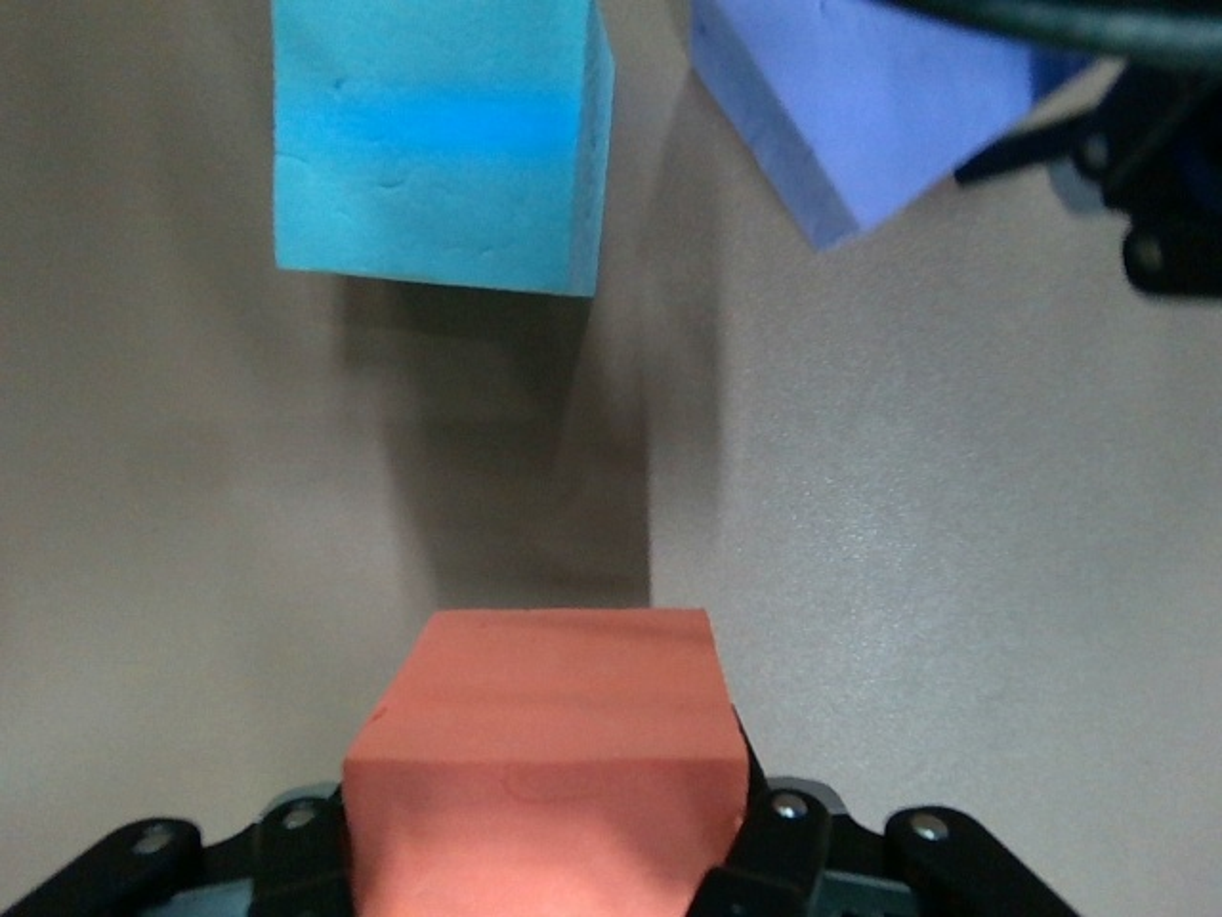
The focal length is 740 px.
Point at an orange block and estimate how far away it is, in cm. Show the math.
Position in the image: (545, 765)
Opposite edges: (346, 763), (745, 763)
Span in pixels = 745 - 346 = 399 px
True span ~ 5.8 cm
Distance from the camera = focal length * true span / span in pixels = 740 * 5.8 / 399 = 10.8 cm
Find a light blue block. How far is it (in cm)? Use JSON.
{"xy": [443, 125], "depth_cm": 14.3}
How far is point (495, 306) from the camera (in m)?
0.20
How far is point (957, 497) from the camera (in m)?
0.21
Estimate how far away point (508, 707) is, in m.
0.12
